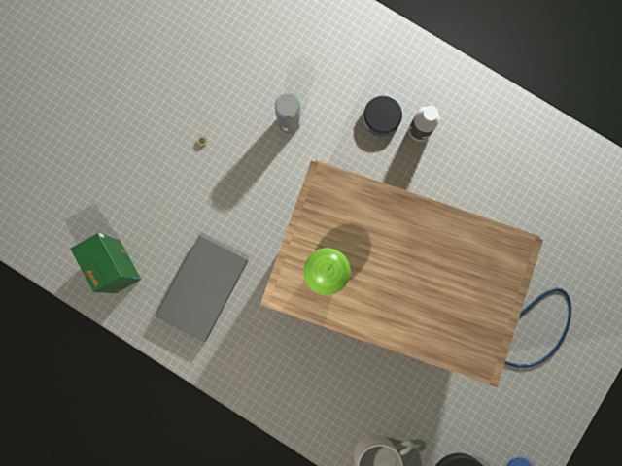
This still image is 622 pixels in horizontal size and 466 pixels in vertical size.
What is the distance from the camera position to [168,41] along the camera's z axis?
1517 mm

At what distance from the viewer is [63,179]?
1484 mm

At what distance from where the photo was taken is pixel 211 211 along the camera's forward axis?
1.477m

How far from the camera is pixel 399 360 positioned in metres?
1.443

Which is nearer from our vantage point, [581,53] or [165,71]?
[165,71]

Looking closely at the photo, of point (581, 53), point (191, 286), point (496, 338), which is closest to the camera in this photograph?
point (496, 338)

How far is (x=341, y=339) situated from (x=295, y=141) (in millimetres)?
448

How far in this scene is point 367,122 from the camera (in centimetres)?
146.3

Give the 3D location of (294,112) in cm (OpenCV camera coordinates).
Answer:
(-3.3, -24.6, 136.3)

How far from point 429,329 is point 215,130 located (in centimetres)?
72.1

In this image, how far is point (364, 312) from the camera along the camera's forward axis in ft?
3.366

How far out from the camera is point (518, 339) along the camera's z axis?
4.752 ft

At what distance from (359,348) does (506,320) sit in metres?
0.478

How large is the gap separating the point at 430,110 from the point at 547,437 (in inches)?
29.02

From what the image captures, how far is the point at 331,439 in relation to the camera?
142.6 cm

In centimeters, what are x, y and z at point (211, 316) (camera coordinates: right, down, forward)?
(-21.2, 17.7, 142.6)

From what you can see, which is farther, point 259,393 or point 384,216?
point 259,393
